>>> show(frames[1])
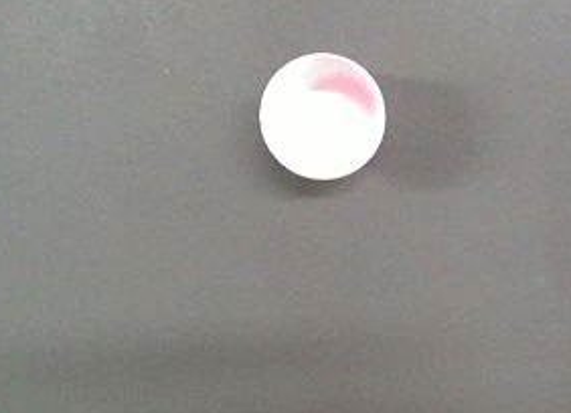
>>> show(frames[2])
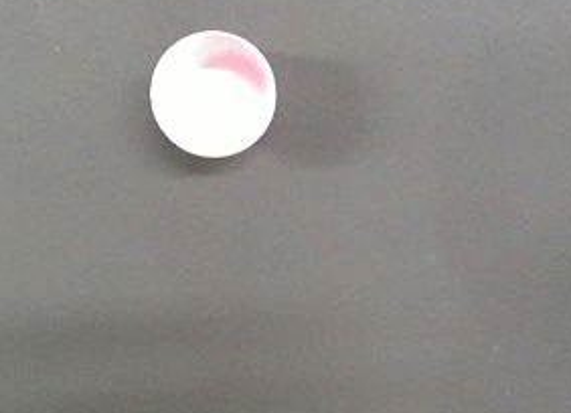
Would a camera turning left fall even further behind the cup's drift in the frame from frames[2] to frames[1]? yes
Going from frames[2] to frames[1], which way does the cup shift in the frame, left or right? right
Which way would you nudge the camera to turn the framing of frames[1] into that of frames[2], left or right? right
